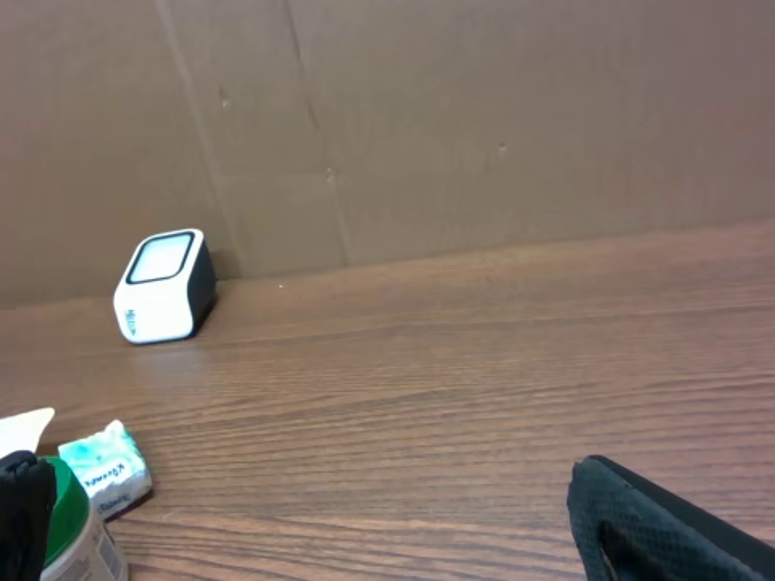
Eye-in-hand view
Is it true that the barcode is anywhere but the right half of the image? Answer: Yes.
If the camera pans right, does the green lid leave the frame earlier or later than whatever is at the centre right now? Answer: Earlier.
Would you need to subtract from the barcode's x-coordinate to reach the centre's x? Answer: No.
